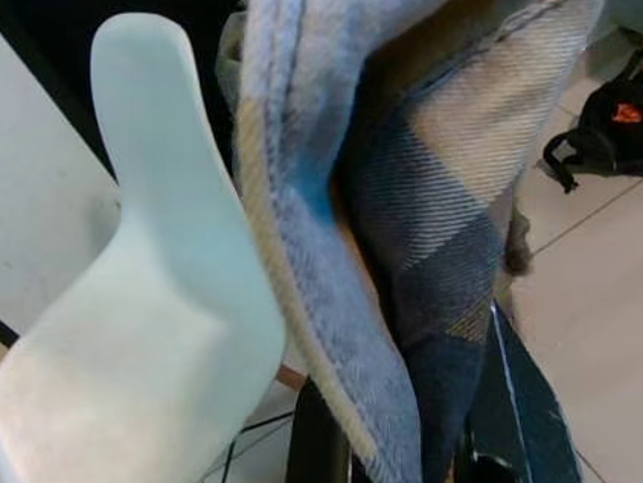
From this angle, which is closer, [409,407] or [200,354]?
[409,407]

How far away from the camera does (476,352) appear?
0.220 feet

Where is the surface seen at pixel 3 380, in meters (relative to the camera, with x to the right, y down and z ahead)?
(-0.456, 0.198, 0.942)

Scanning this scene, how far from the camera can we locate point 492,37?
6.1 centimetres

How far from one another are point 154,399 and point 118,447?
0.07 m

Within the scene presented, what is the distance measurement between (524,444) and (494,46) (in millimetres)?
43

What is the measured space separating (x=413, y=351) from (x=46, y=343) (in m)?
1.00

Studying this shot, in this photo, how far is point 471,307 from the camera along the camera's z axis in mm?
65

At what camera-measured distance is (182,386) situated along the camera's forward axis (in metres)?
0.89

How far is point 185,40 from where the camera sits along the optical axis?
0.75m

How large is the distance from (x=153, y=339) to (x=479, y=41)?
3.077ft

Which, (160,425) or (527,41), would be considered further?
(160,425)

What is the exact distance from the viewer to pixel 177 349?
3.043ft

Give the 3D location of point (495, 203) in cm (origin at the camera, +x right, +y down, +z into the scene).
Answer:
(1.8, -0.4, 6.3)

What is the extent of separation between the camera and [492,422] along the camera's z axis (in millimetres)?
68

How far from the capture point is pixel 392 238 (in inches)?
2.56

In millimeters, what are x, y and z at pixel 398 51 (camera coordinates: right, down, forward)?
(8, -19, 60)

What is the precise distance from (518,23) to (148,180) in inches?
33.68

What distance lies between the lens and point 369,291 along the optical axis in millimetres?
65

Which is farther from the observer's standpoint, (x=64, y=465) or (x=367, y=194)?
(x=64, y=465)
